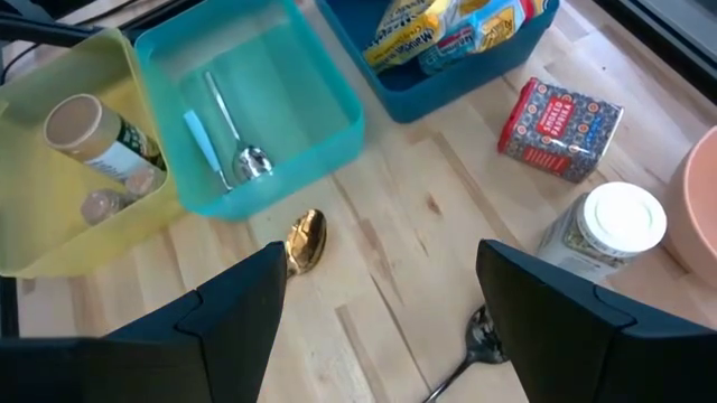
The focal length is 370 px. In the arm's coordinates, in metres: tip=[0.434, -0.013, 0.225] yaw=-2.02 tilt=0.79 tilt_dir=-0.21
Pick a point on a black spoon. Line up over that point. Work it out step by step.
Black spoon: pixel (484, 346)
Where the gripper would land: (431, 323)
Gap right in the picture ≈ 0.041 m
Gap up in the picture ≈ -0.019 m
Picture right, in the arm's axes = (cos(yaw), sin(yaw)) = (cos(-2.02), sin(-2.02)) = (-0.434, -0.901)
Picture up, in the arm's axes = (-sin(yaw), cos(yaw)) = (0.901, -0.434)
Move = gap right × picture right + gap up × picture up = 0.041 × (-0.434, -0.901) + (-0.019) × (0.901, -0.434) = (-0.035, -0.029) m
New position = tip + move = (0.434, -0.013) + (-0.035, -0.029) = (0.399, -0.042) m
Distance to move = √((-0.035)² + (-0.029)²) = 0.045 m
Lined up already (within 0.02 m)? 0.045 ≥ 0.02, so no
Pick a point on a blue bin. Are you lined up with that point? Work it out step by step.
Blue bin: pixel (415, 93)
Where the gripper would land: (431, 323)
Gap right in the picture ≈ 0.004 m
Gap up in the picture ≈ 0.197 m
Picture right, in the arm's axes = (cos(yaw), sin(yaw)) = (cos(-2.02), sin(-2.02)) = (-0.434, -0.901)
Picture up, in the arm's axes = (-sin(yaw), cos(yaw)) = (0.901, -0.434)
Move = gap right × picture right + gap up × picture up = 0.004 × (-0.434, -0.901) + 0.197 × (0.901, -0.434) = (0.176, -0.089) m
New position = tip + move = (0.434, -0.013) + (0.176, -0.089) = (0.610, -0.102) m
Distance to move = √(0.176² + (-0.089)²) = 0.197 m
Lined up (within 0.02 m)? 0.197 ≥ 0.02, so no
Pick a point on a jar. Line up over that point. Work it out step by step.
Jar: pixel (611, 227)
Where the gripper would land: (431, 323)
Gap right in the picture ≈ 0.115 m
Gap up in the picture ≈ 0.044 m
Picture right, in the arm's axes = (cos(yaw), sin(yaw)) = (cos(-2.02), sin(-2.02)) = (-0.434, -0.901)
Picture up, in the arm's axes = (-sin(yaw), cos(yaw)) = (0.901, -0.434)
Move = gap right × picture right + gap up × picture up = 0.115 × (-0.434, -0.901) + 0.044 × (0.901, -0.434) = (-0.010, -0.123) m
New position = tip + move = (0.434, -0.013) + (-0.010, -0.123) = (0.424, -0.136) m
Distance to move = √((-0.010)² + (-0.123)²) = 0.123 m
Lined up already (within 0.02 m)? 0.123 ≥ 0.02, so no
